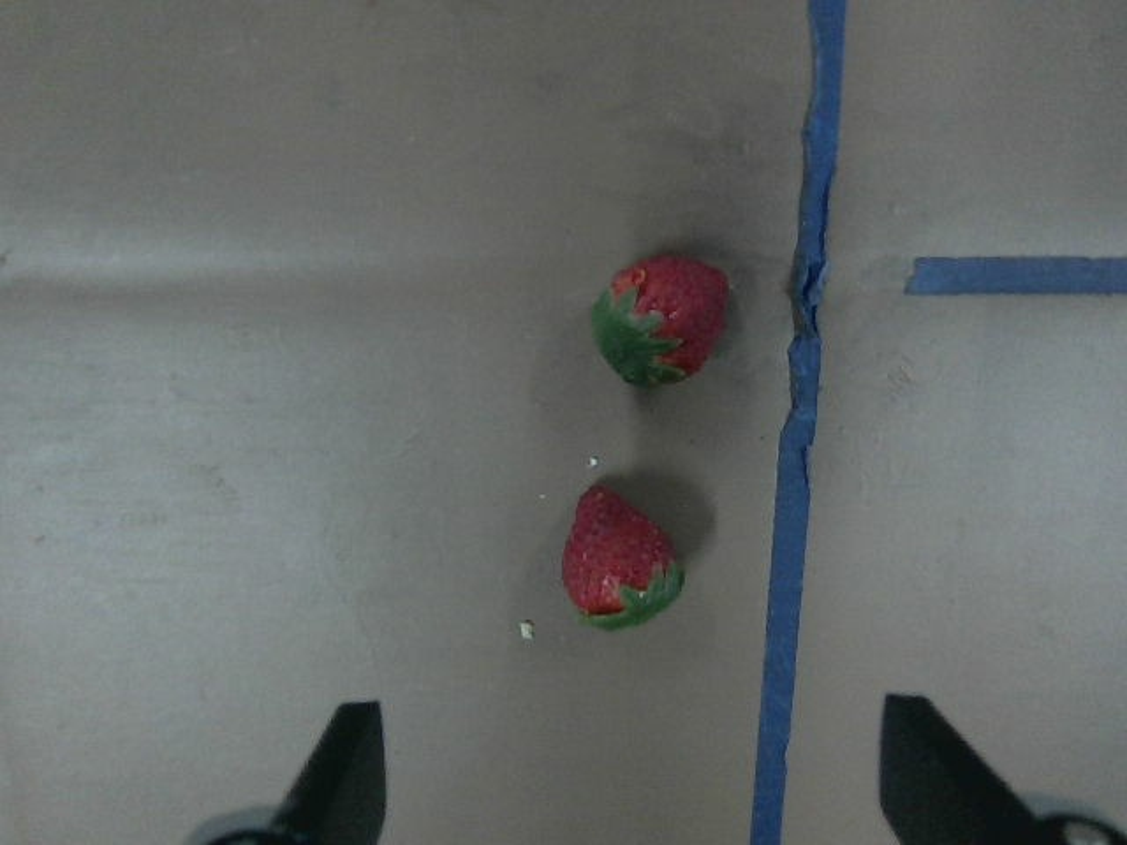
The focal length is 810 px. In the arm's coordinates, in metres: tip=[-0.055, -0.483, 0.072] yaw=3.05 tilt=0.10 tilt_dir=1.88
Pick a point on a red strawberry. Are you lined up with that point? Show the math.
Red strawberry: pixel (624, 580)
Going straight down, the gripper lands at: (606, 610)
Error right in the picture ≈ 0.005 m
Error up in the picture ≈ 0.010 m
Picture right, in the arm's axes = (cos(yaw), sin(yaw)) = (cos(3.05), sin(3.05)) = (-0.996, 0.091)
Picture up, in the arm's axes = (-sin(yaw), cos(yaw)) = (-0.091, -0.996)
Move = error right × picture right + error up × picture up = 0.005 × (-0.996, 0.091) + 0.010 × (-0.091, -0.996) = (-0.006, -0.010) m
Target = tip + move = (-0.055, -0.483) + (-0.006, -0.010) = (-0.061, -0.493) m
Length of the move = √((-0.006)² + (-0.010)²) = 0.012 m
Lined up (within 0.02 m)? 0.012 < 0.02, so yes
